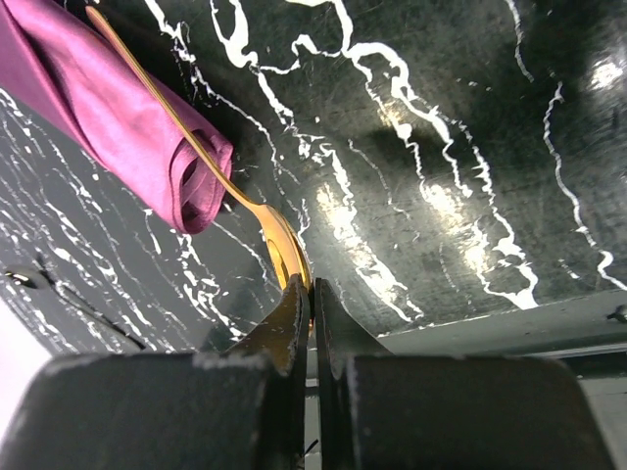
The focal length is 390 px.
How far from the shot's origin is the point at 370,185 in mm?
190

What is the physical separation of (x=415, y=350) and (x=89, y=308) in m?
0.397

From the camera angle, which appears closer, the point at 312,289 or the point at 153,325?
the point at 312,289

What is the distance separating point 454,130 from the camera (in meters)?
0.158

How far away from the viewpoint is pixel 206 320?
33.2 centimetres

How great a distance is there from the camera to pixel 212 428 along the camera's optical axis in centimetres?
3.1

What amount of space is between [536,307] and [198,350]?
29.7 centimetres

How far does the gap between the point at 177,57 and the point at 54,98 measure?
0.098 m

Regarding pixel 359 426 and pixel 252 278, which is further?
pixel 252 278

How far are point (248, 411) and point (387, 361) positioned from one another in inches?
0.51

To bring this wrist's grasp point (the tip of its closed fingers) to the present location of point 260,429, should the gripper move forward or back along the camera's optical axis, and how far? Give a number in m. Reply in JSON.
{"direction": "back", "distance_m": 0.112}

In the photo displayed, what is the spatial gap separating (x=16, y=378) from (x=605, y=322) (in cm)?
81.3

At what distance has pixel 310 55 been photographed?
0.172 metres

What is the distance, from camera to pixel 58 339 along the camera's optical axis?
0.573 m

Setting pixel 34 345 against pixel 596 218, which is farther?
pixel 34 345

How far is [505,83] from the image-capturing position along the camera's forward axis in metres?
0.141

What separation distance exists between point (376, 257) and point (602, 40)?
0.423 ft

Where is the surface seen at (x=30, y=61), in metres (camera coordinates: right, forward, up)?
(-0.177, 0.234, 0.110)

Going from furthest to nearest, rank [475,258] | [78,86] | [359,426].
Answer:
[78,86] > [475,258] > [359,426]

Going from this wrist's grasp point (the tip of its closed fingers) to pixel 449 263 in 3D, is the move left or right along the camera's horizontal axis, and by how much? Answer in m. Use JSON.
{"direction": "right", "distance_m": 0.067}

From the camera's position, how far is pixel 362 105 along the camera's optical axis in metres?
0.172

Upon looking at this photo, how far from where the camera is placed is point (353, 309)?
238mm

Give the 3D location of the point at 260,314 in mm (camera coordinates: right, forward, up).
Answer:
(-43, 290, -57)

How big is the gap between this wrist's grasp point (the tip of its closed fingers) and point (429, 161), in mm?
77

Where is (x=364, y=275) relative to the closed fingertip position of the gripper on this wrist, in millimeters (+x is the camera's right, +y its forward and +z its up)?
(29, 71, -2)

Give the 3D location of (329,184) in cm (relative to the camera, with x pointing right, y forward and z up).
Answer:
(0.6, 20.2, 2.9)

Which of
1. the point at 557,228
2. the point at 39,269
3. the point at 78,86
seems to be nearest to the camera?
the point at 557,228
